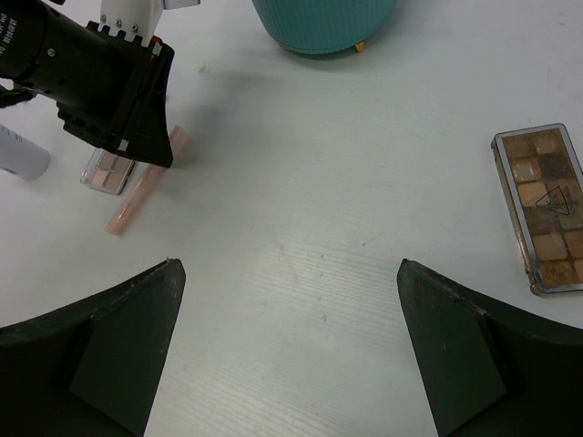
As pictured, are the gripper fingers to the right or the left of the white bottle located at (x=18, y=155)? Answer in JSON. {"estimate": "right"}
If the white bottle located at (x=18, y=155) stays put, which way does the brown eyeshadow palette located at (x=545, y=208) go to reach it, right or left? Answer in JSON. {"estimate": "left"}
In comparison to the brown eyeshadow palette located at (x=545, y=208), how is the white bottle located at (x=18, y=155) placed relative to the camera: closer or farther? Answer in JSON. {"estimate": "farther"}
